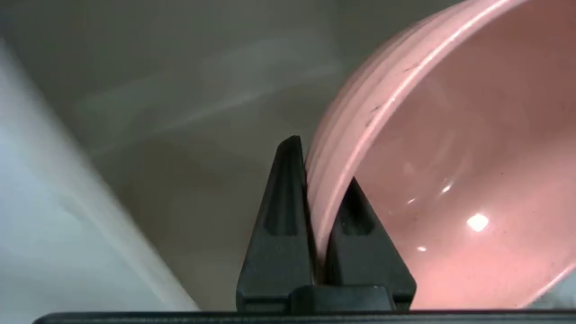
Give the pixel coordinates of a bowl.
<432, 180>

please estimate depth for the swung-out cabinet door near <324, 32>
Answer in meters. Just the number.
not found

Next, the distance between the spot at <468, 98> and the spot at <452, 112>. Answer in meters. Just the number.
0.009

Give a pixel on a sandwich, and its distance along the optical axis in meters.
not visible

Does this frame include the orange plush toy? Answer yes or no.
no

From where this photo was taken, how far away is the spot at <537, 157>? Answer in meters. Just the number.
0.143

